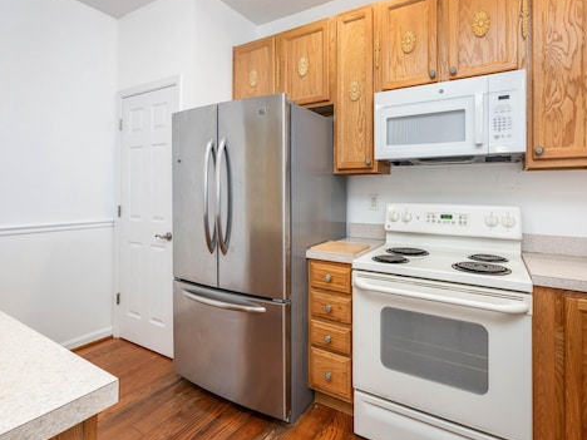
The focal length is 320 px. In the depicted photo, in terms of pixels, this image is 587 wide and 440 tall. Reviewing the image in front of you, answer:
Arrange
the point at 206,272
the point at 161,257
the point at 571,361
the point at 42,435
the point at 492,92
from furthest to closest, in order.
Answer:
the point at 161,257 > the point at 206,272 > the point at 492,92 > the point at 571,361 > the point at 42,435

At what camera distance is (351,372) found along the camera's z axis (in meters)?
1.76

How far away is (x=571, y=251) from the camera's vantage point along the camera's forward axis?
168 cm

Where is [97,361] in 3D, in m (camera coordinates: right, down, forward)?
(-1.44, 1.04, 2.51)

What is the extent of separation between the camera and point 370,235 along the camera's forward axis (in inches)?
91.9

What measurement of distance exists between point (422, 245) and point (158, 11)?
2629 mm

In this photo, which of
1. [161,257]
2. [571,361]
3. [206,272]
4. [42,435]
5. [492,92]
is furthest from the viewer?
[161,257]

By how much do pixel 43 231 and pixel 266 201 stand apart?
1875 millimetres

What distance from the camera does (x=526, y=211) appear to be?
1802 millimetres

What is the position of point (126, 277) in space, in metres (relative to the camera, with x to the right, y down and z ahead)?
(-1.41, 0.48, 2.83)

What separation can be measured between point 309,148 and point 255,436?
1.59m

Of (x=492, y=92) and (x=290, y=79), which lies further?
(x=290, y=79)

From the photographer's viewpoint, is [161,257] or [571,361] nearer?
[571,361]

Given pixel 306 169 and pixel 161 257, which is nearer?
pixel 306 169

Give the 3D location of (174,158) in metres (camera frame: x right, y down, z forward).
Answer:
(-0.76, -0.40, 2.11)

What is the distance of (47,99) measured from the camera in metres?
2.47

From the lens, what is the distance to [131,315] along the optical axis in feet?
9.21

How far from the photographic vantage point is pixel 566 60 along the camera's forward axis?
4.61 feet

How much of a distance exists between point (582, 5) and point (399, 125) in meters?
0.94

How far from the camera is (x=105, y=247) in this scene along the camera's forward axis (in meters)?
2.88

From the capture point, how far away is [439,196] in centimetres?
205

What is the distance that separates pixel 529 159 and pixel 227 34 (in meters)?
2.32

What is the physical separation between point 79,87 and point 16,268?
145cm
